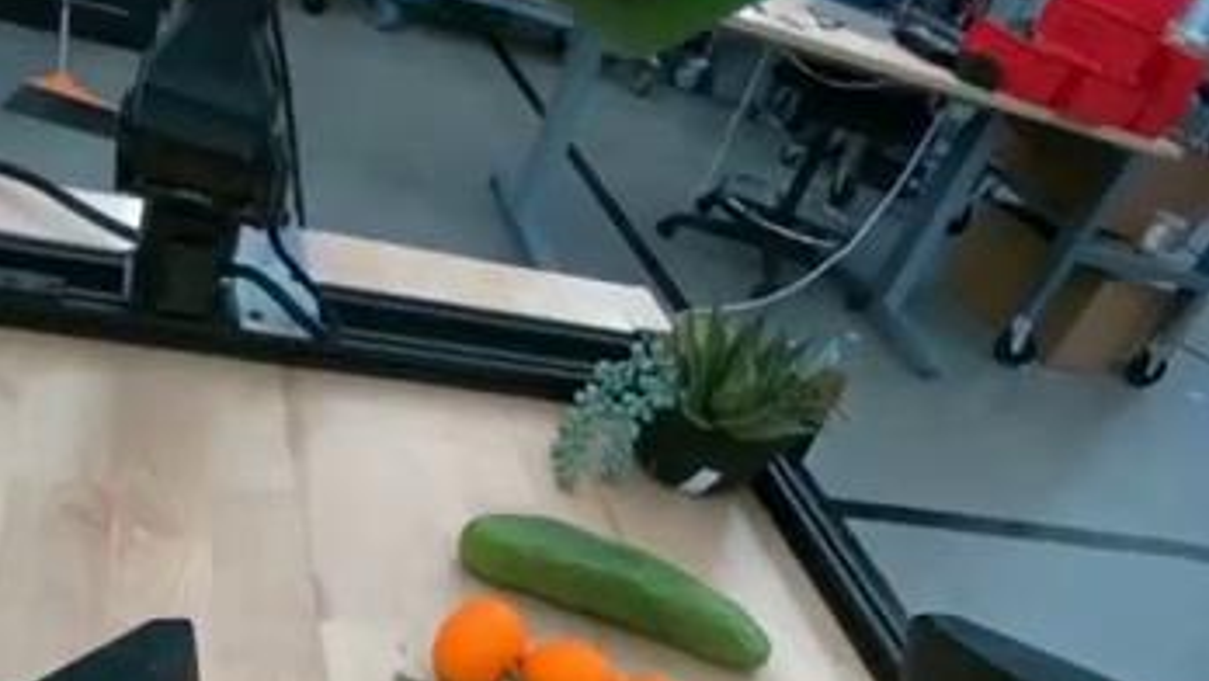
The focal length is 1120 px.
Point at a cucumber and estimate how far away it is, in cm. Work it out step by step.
Pixel: (529, 554)
Opposite edges: (463, 530), (765, 636)
Apparent size = √((765 - 463)² + (636 - 530)²) = 320 px
Real size ≈ 16.0 cm
Depth = focal length · real size / apparent size = 1120 · 16.0 / 320 = 56.0 cm
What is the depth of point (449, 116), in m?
3.613
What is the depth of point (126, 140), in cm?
57.1
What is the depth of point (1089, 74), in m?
2.631
